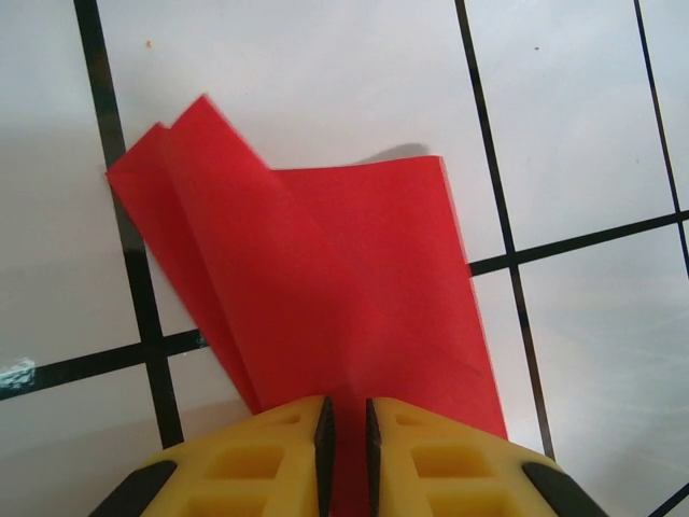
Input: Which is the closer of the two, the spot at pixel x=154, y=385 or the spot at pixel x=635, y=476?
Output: the spot at pixel x=154, y=385
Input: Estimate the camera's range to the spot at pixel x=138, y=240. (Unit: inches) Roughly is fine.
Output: 3 inches
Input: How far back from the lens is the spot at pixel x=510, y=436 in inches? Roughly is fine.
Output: 5 inches
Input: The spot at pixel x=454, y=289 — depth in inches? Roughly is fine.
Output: 4 inches
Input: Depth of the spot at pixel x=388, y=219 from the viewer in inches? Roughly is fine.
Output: 4 inches
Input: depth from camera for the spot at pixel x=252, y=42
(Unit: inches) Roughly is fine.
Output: 4 inches
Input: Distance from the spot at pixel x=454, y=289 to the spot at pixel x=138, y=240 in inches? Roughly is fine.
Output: 3 inches
